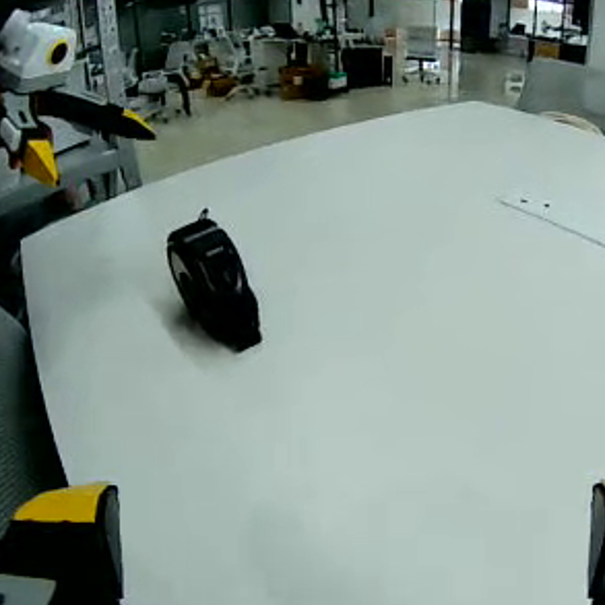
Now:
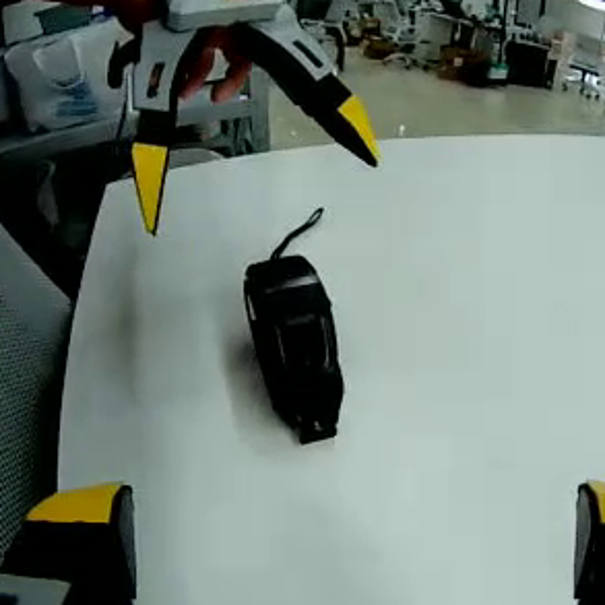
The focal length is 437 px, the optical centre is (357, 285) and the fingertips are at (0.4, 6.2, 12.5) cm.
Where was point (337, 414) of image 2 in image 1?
[258, 322]
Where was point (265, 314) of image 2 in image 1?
[189, 256]
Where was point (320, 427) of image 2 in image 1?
[248, 336]
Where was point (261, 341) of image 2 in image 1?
[188, 283]
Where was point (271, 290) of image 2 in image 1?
[189, 239]
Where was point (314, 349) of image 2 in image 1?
[230, 271]
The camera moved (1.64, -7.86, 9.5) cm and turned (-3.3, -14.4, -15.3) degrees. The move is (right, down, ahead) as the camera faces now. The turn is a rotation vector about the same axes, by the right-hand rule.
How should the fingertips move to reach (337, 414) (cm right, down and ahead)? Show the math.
Match in image 1: (258, 322)
Lens distortion: small
Corrected for the turn = (258, 322) rotated by (3.3, 14.4, 15.3) degrees = (366, 284)
Disparity in y = 284 - 414 = -130 px
Pixels from centre = 284 - 285 = -1 px
Depth = (focal length * move down - pixels from centre * move ahead) / disparity = (437 * (-7.86) - (-1) * 9.5) / (-130) = (-3434.82 - (-9.5)) / (-130) = -3425.32 / (-130) = 26.3 cm
Right of the camera ~ -1.2 cm
Down from the camera ~ 8.0 cm
Offset = (right, down, depth) - fingertips = (-1.2, 8.0, 26.3) - (0.4, 6.2, 12.5) = (-1.6, 1.8, 13.8) cm
Is that point where the fingertips would close? no
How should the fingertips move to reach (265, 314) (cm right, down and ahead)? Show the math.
Match in image 1: (189, 256)
Lens distortion: small
Corrected for the turn = (189, 256) rotated by (3.3, 14.4, 15.3) degrees = (320, 206)
Disparity in y = 206 - 314 = -108 px
Pixels from centre = 206 - 285 = -79 px
Depth = (focal length * move down - pixels from centre * move ahead) / disparity = (437 * (-7.86) - (-79) * 9.5) / (-108) = (-3434.82 - (-750.5)) / (-108) = -2684.32 / (-108) = 24.9 cm
Right of the camera = (x - centre x) * depth / focal length = (265 - 357) * 24.9 / 437 = -5.2 cm
Down from the camera = (y - centre y) * depth / focal length = (314 - 285) * 24.9 / 437 = 1.7 cm
Offset = (right, down, depth) - fingertips = (-5.2, 1.7, 24.9) - (0.4, 6.2, 12.5) = (-5.6, -4.5, 12.4) cm
Is that point where the fingertips would close? no
